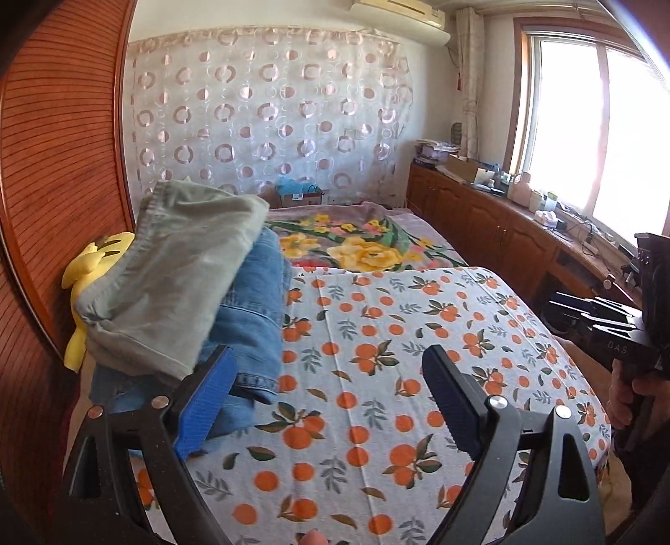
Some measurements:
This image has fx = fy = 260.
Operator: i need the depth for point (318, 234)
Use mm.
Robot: around 1127 mm
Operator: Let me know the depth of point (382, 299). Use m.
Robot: around 0.391 m
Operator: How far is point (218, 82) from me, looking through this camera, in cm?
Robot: around 128.7 cm
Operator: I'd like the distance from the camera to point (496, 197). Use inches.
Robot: around 54.9 in
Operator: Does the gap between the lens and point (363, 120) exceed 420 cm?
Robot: no
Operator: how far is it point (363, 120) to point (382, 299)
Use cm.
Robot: around 187.6 cm
